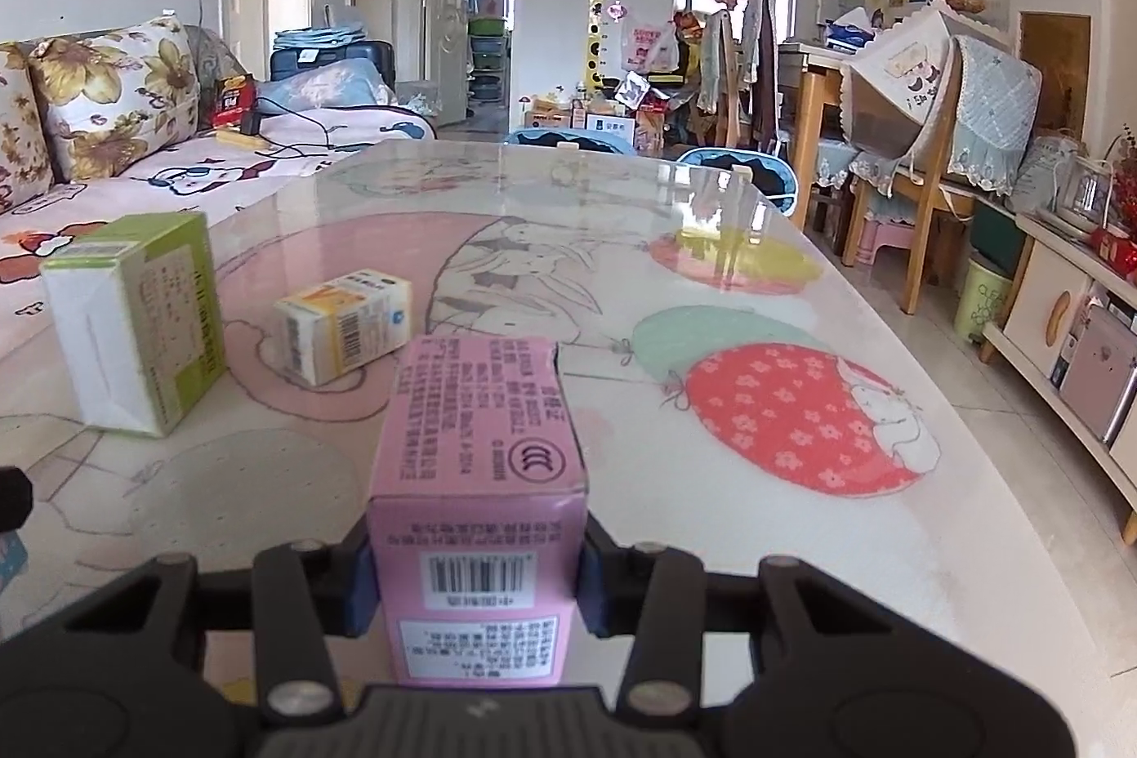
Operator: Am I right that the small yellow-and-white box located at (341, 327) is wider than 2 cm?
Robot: yes
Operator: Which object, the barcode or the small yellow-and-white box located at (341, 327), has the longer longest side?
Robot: small yellow-and-white box
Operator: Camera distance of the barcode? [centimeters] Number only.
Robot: 10.8
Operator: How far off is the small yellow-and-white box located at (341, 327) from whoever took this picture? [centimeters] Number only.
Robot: 25.9
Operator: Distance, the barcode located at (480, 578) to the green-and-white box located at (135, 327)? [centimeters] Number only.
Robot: 16.5
